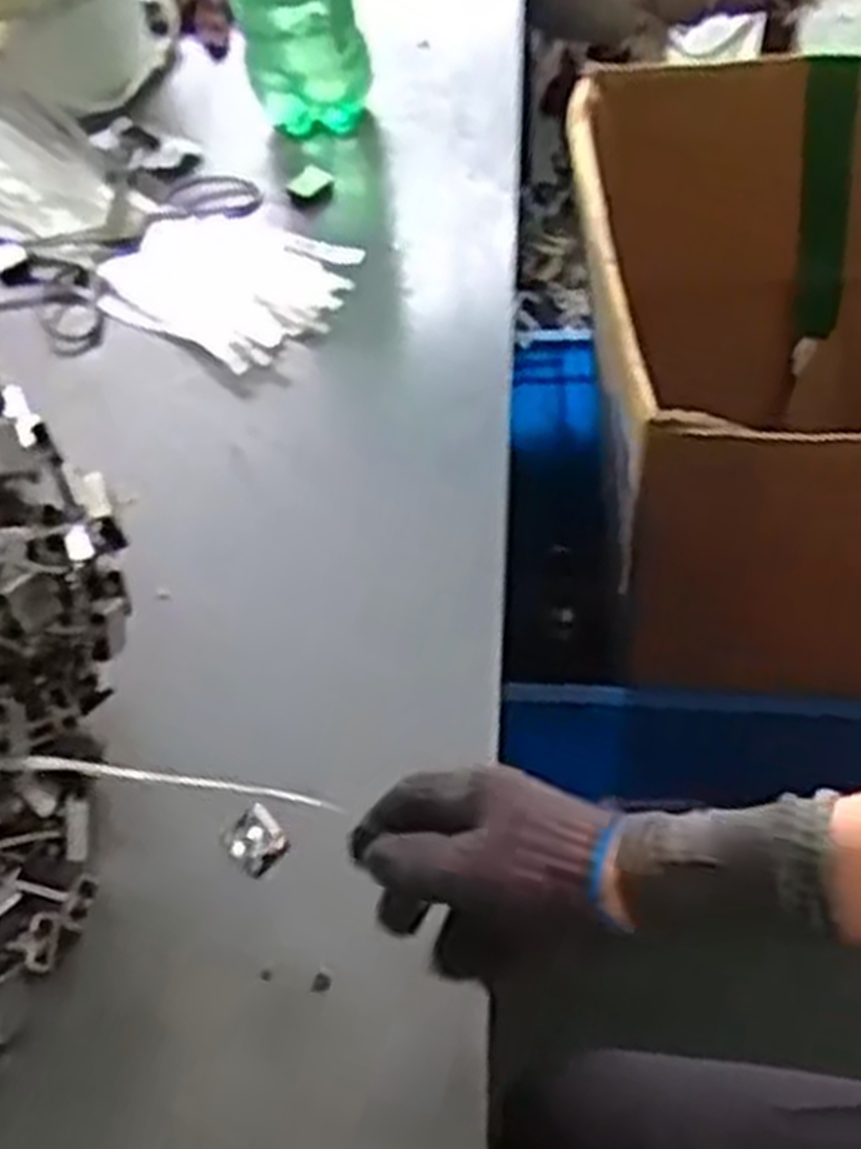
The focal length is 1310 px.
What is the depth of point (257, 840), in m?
0.659
